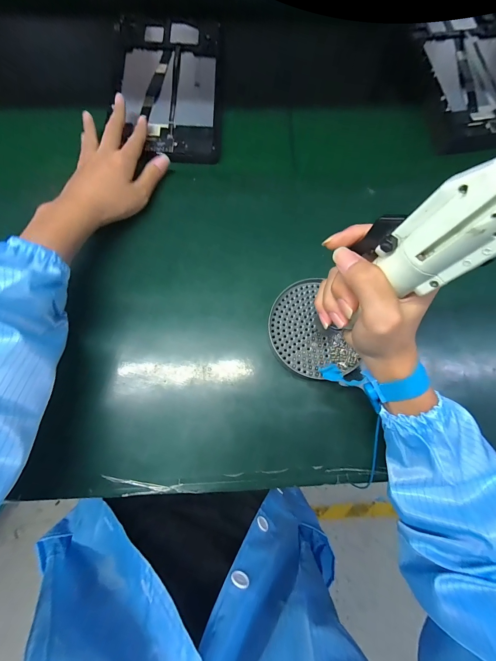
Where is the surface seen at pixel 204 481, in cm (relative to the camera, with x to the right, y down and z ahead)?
(-4.5, 15.7, 28.9)

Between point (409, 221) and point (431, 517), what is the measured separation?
23.8 cm

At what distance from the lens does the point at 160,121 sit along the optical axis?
1.236ft

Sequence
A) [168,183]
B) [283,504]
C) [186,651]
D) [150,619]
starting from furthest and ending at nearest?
[283,504] → [168,183] → [150,619] → [186,651]

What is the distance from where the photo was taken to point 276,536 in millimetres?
391

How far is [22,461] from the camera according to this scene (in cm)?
22.0

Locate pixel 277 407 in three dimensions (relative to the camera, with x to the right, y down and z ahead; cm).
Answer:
(3.3, 8.5, 30.7)

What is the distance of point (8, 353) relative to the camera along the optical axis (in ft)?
0.711

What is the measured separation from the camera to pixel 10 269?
229 millimetres

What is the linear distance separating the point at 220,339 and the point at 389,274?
206 mm

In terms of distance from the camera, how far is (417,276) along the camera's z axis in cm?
17.0

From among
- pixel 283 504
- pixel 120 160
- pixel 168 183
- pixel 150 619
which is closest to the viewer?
pixel 150 619

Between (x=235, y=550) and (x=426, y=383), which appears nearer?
(x=426, y=383)

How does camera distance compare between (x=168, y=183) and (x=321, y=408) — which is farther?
(x=168, y=183)

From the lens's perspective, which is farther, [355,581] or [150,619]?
[355,581]

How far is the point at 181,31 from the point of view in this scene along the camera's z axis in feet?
1.373

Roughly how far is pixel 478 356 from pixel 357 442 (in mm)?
186

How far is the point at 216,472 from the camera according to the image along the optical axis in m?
0.290

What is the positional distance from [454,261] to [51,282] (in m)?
0.304

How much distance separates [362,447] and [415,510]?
0.068m

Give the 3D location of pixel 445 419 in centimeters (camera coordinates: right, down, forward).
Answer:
(16.4, 7.4, 23.0)

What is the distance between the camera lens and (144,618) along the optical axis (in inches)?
9.95

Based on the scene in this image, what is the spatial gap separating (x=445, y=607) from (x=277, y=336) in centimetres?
26.1
